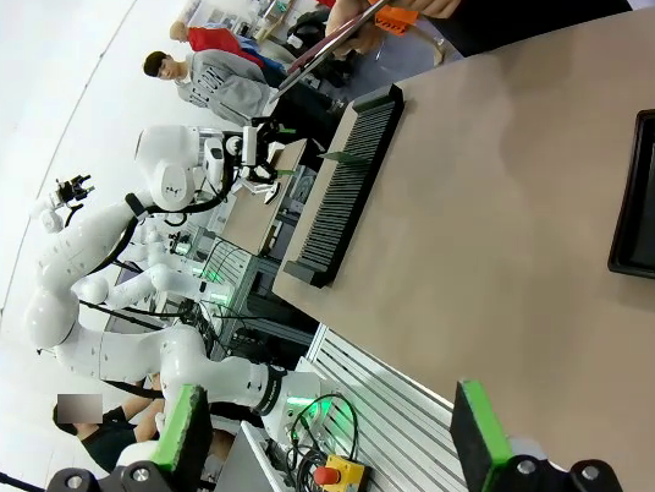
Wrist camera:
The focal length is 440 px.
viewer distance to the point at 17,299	439.9 cm
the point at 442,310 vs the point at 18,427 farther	the point at 18,427
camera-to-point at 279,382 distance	101.9 cm
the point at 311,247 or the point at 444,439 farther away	the point at 311,247
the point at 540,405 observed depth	41.3 cm
